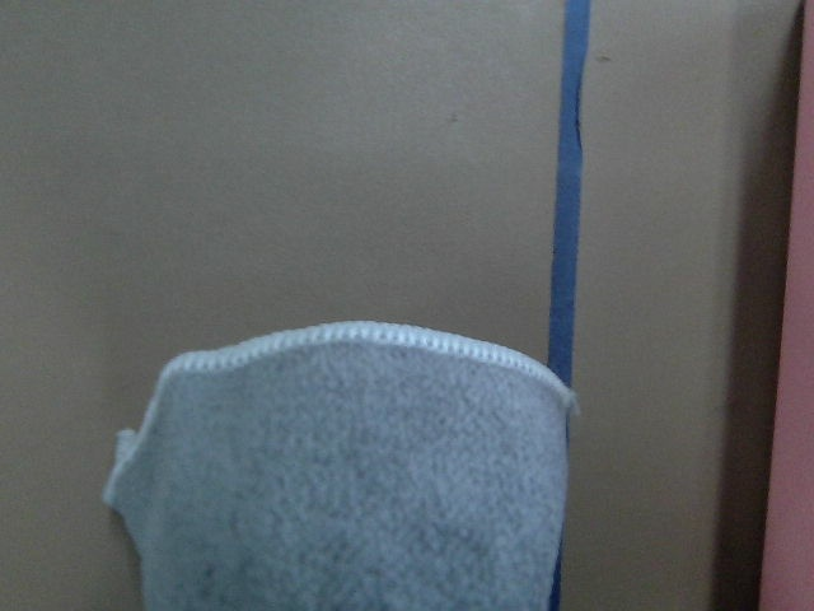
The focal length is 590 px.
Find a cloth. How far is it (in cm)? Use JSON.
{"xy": [335, 465], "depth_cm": 14.7}
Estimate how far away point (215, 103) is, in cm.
20.2
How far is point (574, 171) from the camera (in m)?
0.217
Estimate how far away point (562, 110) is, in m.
0.217
